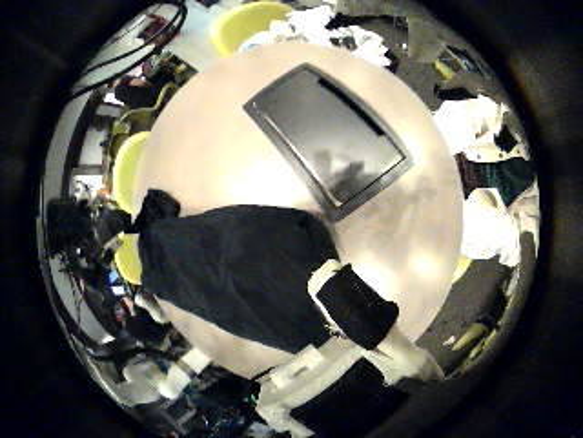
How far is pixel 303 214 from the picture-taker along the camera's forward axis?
13.9 cm

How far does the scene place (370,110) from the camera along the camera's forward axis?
5.14 inches

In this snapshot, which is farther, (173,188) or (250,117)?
(173,188)

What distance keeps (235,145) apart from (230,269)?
0.18 metres

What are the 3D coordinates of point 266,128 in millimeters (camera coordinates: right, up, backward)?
(-28, 122, -172)

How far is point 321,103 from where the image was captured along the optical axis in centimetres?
15.0

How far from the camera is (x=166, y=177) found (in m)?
0.25

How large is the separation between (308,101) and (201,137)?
0.20m

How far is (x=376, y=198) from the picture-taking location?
14.1cm

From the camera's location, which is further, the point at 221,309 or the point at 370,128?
the point at 221,309

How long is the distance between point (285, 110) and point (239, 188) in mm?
131

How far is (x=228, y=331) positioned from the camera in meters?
0.19

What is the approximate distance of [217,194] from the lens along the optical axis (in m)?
0.20

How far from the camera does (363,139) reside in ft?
0.46

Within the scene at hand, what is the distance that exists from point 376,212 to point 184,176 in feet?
1.07

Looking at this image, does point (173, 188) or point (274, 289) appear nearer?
point (274, 289)

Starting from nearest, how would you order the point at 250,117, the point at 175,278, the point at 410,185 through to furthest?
the point at 410,185 < the point at 250,117 < the point at 175,278

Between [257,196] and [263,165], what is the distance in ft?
0.14

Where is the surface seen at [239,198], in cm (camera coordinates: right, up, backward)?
(-6.8, 2.5, -19.1)

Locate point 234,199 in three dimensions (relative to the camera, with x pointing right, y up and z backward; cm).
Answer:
(-7.7, 2.3, -19.4)

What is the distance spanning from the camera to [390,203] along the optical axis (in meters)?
0.14

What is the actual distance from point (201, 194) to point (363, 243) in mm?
258

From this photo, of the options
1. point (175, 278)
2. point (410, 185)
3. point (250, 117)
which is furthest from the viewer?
point (175, 278)
